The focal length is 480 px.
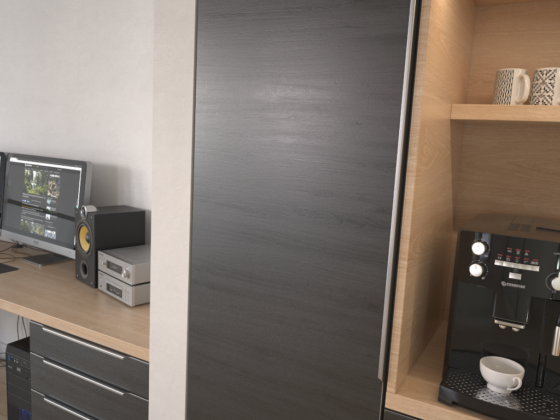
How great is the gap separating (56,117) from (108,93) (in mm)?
410

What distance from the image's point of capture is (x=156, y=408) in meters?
1.55

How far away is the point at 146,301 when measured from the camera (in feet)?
6.36

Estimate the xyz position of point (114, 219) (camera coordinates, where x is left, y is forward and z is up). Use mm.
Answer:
(724, 2124, -40)

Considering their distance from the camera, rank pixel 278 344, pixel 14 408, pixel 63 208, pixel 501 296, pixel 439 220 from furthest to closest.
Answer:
pixel 63 208
pixel 14 408
pixel 439 220
pixel 278 344
pixel 501 296

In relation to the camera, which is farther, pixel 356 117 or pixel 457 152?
pixel 457 152

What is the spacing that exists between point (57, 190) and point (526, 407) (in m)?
2.15

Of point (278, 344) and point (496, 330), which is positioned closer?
point (496, 330)

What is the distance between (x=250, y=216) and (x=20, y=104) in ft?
6.66

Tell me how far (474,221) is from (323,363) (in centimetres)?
55

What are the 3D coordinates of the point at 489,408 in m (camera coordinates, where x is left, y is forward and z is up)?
(-0.46, 1.06, -0.43)

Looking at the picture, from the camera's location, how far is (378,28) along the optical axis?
108 cm

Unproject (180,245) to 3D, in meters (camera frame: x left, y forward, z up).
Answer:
(0.29, 1.43, -0.10)

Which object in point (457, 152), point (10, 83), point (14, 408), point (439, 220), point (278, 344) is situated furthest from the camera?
point (10, 83)

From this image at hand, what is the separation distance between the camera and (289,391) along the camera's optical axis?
1.30m

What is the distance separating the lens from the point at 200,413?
1.46 meters

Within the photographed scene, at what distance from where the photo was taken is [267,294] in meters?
1.30

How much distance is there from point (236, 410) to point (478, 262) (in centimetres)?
79

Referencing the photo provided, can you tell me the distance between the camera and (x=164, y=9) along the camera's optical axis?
4.49ft

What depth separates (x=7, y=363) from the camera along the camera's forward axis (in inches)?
78.9

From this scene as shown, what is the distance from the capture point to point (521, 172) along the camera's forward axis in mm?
1502

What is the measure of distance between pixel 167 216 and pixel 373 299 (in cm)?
66
